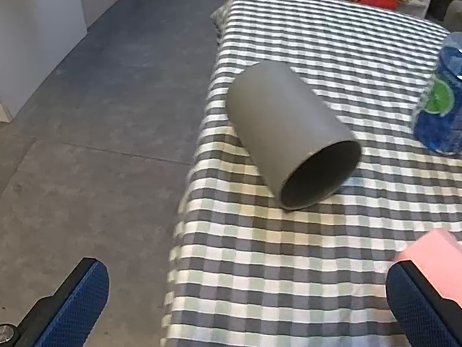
Between the grey-and-white checked cloth and the blue plastic bottle, the lens is nearest to the grey-and-white checked cloth.
The real width of the grey cup is roughly 6.5cm.
The vector from the grey cup at (293, 136) to the blue plastic bottle at (460, 95) has a length of 16.7cm.
Along its longest axis, the grey cup measures 11.8cm.
